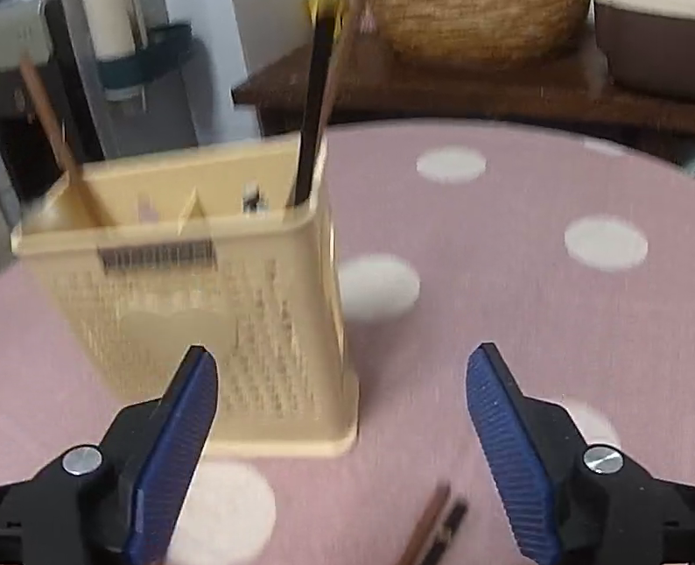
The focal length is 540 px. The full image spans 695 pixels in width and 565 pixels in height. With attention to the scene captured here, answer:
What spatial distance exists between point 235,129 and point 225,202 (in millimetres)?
809

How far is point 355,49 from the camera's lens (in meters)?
0.953

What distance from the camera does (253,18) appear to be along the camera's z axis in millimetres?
901

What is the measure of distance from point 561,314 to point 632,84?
0.454 m

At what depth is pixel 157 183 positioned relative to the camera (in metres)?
0.263

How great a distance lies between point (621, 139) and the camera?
69.1cm

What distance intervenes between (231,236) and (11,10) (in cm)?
81.7

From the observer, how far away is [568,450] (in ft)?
0.276

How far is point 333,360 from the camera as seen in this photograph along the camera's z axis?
25.3 cm

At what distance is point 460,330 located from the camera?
1.162 ft

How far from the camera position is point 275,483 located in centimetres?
28.1

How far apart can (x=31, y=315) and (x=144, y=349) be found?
261 mm

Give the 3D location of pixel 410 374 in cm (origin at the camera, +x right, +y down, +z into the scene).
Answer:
(3.9, 5.8, 33.1)

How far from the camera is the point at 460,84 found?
726 millimetres

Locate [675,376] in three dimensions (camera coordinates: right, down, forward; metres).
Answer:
(0.202, 0.064, 0.286)

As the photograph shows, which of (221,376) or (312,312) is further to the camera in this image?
(221,376)

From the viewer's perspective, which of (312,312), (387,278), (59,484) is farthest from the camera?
(387,278)

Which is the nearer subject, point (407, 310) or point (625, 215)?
point (407, 310)

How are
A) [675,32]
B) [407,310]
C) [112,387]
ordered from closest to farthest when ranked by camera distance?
1. [112,387]
2. [407,310]
3. [675,32]

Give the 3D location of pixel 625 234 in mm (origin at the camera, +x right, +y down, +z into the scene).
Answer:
(231, -35, 404)

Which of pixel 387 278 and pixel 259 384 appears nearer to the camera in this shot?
pixel 259 384

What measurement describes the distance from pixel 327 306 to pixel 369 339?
13.1cm

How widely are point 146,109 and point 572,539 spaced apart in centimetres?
99.9
